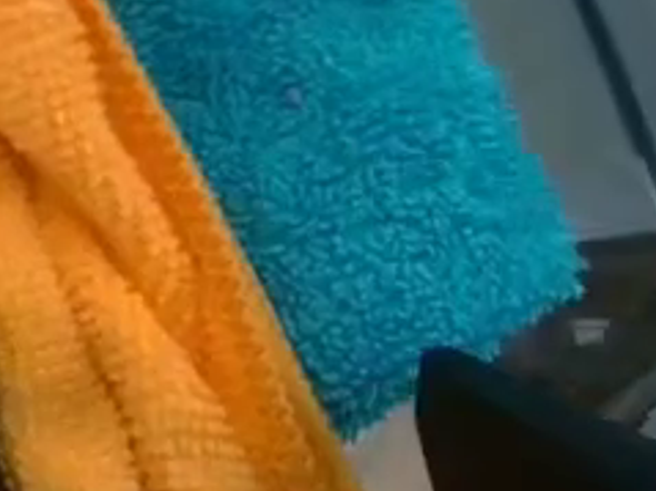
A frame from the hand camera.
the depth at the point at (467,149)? The camera is 0.124 m from the point at (467,149).
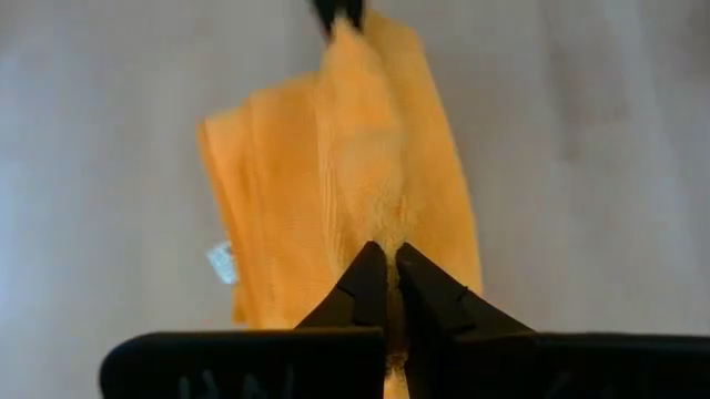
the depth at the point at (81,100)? The camera is 0.237 m from the point at (81,100).
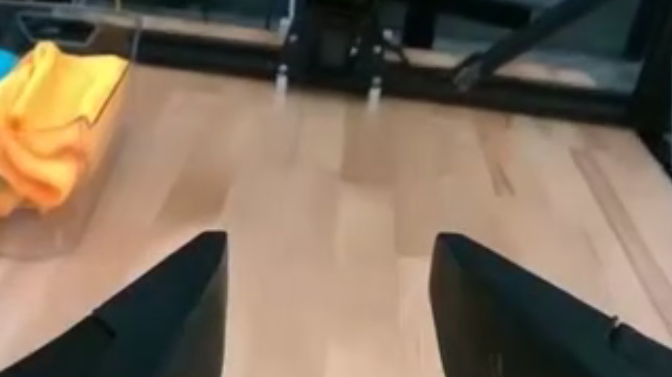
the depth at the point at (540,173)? The camera is 0.675 m from the point at (540,173).
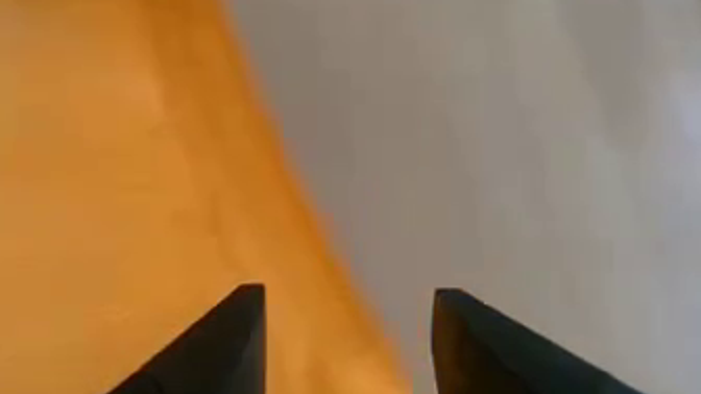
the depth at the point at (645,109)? The camera is 0.300 m from the point at (645,109).
